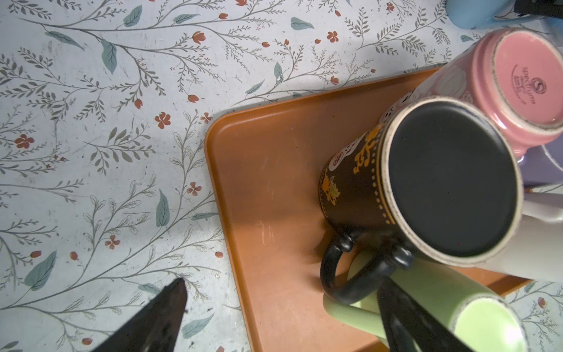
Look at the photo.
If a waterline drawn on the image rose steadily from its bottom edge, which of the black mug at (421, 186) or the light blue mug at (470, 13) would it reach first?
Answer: the black mug
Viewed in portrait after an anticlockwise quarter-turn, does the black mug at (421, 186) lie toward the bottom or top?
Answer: top
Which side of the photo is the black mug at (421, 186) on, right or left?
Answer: right
